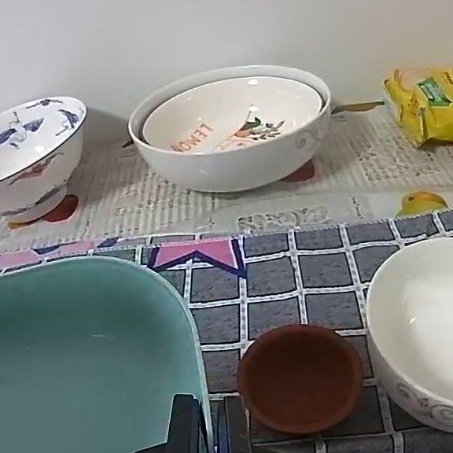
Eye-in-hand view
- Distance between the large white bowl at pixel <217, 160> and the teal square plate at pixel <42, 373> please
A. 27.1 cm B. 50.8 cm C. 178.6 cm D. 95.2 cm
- A.
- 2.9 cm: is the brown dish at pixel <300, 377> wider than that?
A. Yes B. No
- A.
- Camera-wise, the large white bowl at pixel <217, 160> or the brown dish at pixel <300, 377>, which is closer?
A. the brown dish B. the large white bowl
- A.
